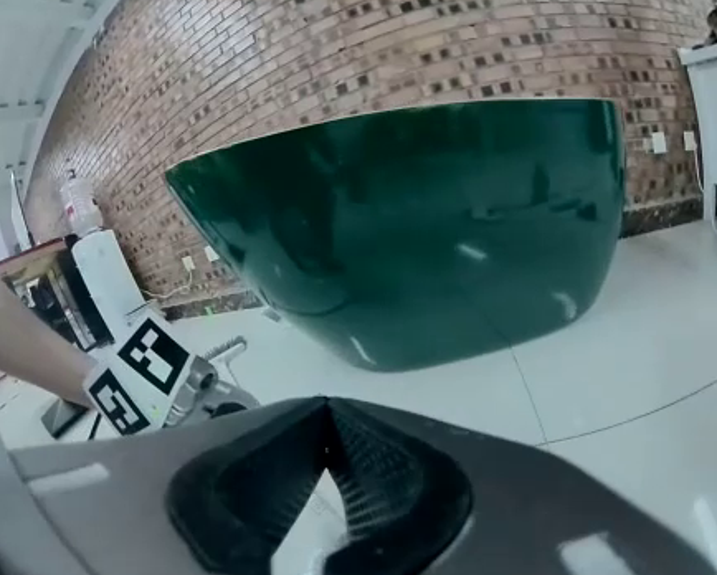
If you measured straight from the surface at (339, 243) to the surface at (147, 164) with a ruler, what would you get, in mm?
about 1591 mm
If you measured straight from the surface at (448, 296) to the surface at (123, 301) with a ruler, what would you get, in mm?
about 2058 mm
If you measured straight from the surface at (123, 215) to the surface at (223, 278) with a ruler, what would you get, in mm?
about 1062 mm
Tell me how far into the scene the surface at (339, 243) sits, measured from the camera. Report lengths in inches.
about 17.4 in
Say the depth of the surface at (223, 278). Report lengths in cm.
about 136.9 cm
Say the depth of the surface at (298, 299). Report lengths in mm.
about 535 mm
